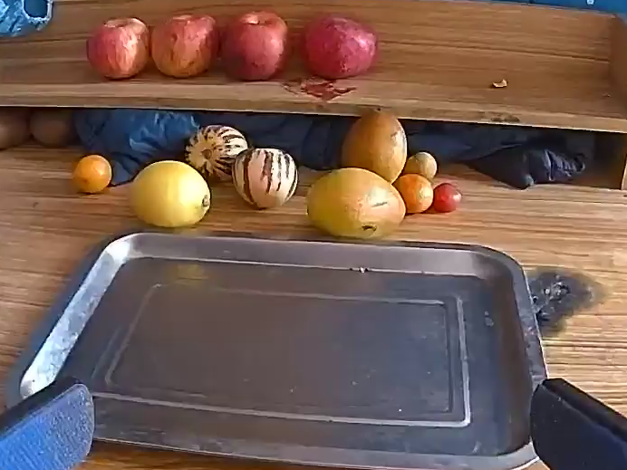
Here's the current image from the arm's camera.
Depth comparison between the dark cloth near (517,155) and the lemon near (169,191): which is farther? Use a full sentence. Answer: When the dark cloth near (517,155) and the lemon near (169,191) are compared by camera distance, the farther is the dark cloth.
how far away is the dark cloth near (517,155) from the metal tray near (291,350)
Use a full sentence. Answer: The distance separating the metal tray near (291,350) and the dark cloth near (517,155) is roughly 29.3 centimeters.
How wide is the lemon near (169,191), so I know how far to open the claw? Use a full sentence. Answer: The physical width of the lemon near (169,191) comes out to 6.1 centimeters.
